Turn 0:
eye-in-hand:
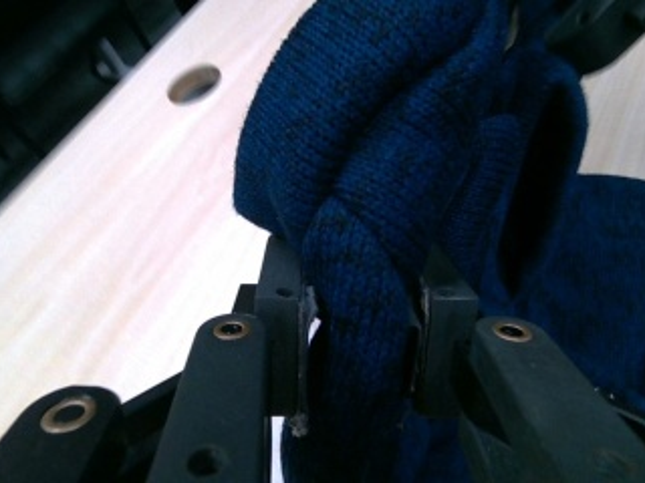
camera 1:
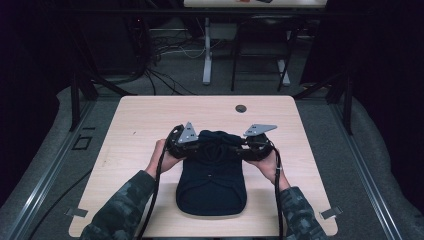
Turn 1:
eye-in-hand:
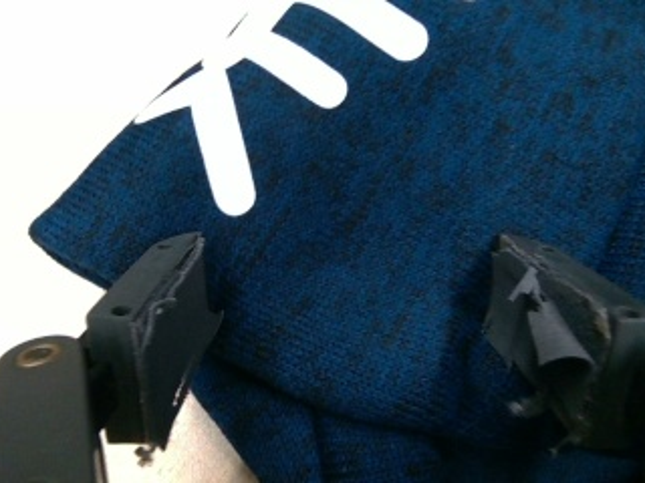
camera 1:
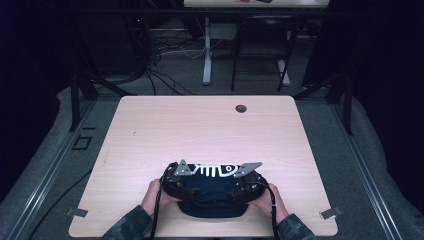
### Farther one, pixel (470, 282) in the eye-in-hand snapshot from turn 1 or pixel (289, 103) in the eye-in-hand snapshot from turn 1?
pixel (289, 103) in the eye-in-hand snapshot from turn 1

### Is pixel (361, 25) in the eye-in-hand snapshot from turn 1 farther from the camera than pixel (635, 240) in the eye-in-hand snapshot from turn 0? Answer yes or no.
no

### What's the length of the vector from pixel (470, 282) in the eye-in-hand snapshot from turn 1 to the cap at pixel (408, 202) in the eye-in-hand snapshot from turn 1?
2.5 cm

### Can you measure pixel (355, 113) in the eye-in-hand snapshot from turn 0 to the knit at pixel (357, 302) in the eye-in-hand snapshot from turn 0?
3.5 cm

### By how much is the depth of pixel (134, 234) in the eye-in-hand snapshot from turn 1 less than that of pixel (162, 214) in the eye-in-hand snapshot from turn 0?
20.3 cm

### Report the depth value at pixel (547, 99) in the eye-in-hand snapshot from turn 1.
13.0 cm

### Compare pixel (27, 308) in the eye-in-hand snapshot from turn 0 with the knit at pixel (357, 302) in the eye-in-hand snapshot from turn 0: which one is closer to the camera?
the knit at pixel (357, 302) in the eye-in-hand snapshot from turn 0

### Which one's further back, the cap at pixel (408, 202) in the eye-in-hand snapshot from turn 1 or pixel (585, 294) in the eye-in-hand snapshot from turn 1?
the cap at pixel (408, 202) in the eye-in-hand snapshot from turn 1

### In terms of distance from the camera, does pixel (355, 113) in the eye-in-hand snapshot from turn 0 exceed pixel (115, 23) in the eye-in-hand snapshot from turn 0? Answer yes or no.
no

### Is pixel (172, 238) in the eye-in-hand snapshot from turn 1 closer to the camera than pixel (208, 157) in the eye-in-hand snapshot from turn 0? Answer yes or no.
yes

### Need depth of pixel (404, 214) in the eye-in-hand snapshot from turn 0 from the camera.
8.2 cm

